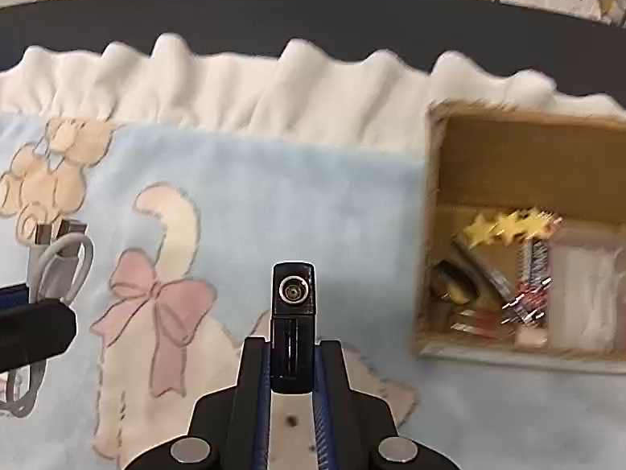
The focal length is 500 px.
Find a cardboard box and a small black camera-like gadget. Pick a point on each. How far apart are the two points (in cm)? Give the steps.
Cardboard box: pixel (589, 169), depth ≈ 22.8 cm
Small black camera-like gadget: pixel (294, 278), depth ≈ 12.6 cm
Offset in the image plane ≈ 16.6 cm
Depth offset = 22.8 - 12.6 = 10.2 cm
Straight-line distance = √(offset in the image plane² + depth offset²) = √(16.6² + 10.2²) = 19.5 cm
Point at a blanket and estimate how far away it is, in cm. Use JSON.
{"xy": [200, 173], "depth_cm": 37.9}
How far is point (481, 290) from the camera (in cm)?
29.8
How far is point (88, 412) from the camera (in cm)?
33.8
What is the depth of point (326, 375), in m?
0.108
